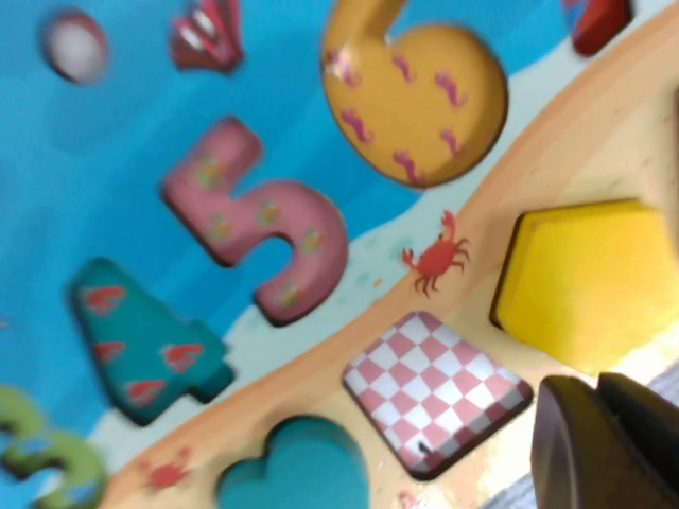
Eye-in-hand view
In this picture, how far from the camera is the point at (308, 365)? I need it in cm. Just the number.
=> 13.9
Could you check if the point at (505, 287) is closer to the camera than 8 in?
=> yep
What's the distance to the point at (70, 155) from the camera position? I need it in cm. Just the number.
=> 12.3
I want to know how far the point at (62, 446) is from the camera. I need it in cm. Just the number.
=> 14.7
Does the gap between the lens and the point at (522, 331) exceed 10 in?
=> nope
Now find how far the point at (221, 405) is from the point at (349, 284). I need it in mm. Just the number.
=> 41
